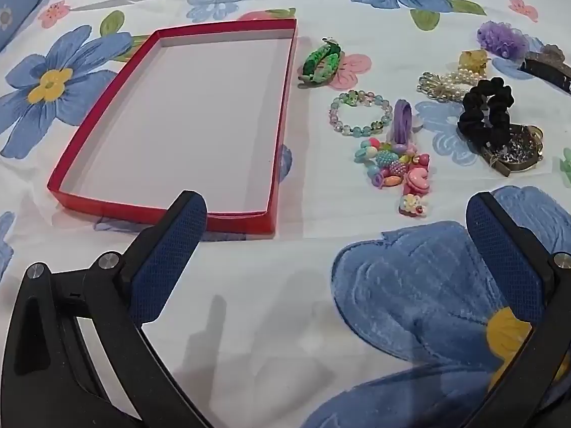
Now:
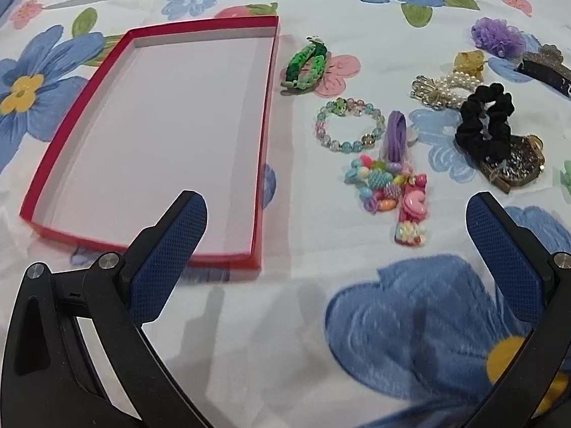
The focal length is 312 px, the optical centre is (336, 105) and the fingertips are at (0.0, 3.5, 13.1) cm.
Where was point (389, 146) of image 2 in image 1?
[396, 131]
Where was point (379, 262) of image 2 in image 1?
[384, 228]
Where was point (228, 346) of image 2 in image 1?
[241, 301]
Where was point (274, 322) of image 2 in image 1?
[284, 279]
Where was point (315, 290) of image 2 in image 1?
[325, 247]
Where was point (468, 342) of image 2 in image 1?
[467, 307]
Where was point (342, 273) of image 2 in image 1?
[349, 236]
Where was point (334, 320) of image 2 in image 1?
[340, 274]
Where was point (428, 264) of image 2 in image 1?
[429, 228]
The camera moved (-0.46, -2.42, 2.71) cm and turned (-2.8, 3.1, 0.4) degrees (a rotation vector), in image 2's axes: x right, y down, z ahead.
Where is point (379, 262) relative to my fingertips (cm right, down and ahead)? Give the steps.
Match in image 1: (384, 228)
Lens distortion: too large to triangulate
Estimated depth ≈ 17.9 cm
Right of the camera ≈ 2.7 cm
Down from the camera ≈ 9.9 cm
From the fingertips = (right, down, depth) - fingertips = (2.7, 9.9, 17.9) - (0.0, 3.5, 13.1) = (2.7, 6.4, 4.8) cm
Between the fingers? no
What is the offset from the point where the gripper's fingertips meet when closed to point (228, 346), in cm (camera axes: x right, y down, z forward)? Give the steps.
Match in image 1: (241, 301)
Lens distortion: too large to triangulate
Estimated depth ≈ 11.7 cm
Right of the camera ≈ -5.6 cm
Down from the camera ≈ 12.4 cm
From the fingertips = (right, down, depth) - fingertips = (-5.6, 12.4, 11.7) - (0.0, 3.5, 13.1) = (-5.6, 8.9, -1.4) cm
Between the fingers? no
